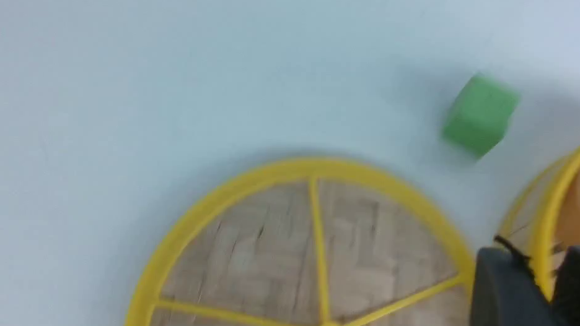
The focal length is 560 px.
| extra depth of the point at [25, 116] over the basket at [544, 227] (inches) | 2.5 |
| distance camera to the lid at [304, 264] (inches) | 13.0 |
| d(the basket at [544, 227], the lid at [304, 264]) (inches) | 5.5 |
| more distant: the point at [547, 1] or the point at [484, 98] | point at [547, 1] |
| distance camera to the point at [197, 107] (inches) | 15.4 |
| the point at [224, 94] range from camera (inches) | 15.6 |
